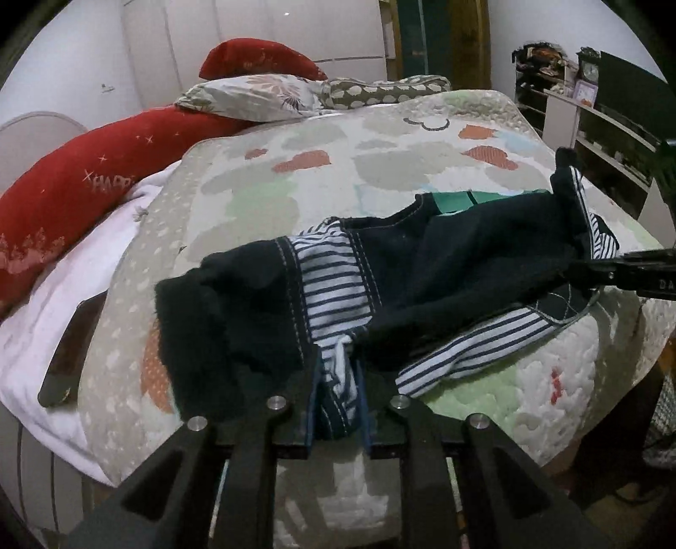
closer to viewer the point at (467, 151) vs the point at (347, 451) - the point at (347, 451)
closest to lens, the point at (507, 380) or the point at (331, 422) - the point at (331, 422)
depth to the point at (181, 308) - 125 mm
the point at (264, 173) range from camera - 357 mm
